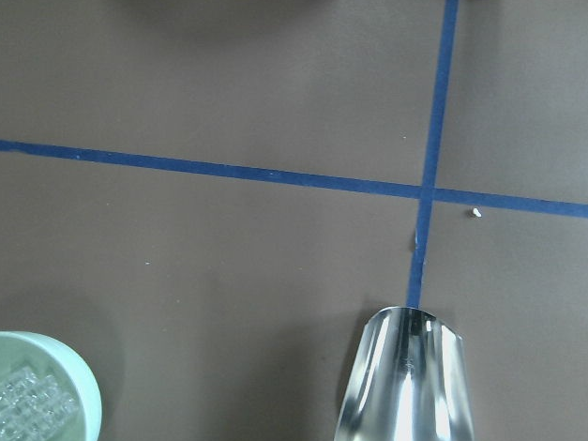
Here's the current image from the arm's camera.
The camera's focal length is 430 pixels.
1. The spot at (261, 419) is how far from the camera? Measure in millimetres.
343
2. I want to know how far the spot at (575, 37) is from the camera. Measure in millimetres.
328
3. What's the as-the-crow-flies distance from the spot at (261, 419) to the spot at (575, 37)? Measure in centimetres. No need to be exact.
38
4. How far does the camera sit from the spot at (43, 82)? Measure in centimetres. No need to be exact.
37
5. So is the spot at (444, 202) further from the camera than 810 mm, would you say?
no
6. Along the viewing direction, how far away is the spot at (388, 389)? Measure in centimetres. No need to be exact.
31
